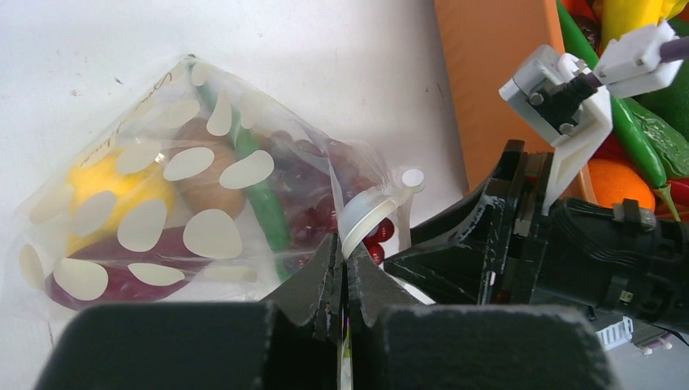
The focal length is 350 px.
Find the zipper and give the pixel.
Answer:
(362, 223)

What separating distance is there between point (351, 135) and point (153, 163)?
0.19 metres

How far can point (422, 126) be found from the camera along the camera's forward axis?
0.39m

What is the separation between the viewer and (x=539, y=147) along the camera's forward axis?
0.26 m

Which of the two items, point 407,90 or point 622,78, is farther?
point 407,90

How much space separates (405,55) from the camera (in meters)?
0.39

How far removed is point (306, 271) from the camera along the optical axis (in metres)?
0.10

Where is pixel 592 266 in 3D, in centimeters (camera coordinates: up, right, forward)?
(-3.6, 12.6, 17.7)

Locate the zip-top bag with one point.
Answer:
[146, 219]

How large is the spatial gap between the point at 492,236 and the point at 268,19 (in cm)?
30.7

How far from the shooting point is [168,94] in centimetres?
32.9

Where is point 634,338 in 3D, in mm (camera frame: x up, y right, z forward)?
(-184, 369, 441)

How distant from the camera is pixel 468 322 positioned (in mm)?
33

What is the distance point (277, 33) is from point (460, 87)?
0.19 metres

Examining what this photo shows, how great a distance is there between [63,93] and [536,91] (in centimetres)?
36.7

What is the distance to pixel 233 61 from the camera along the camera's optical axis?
0.35 meters

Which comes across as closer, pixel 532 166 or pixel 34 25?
pixel 532 166

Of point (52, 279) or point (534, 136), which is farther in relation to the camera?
point (52, 279)

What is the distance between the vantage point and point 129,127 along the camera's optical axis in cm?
32.1
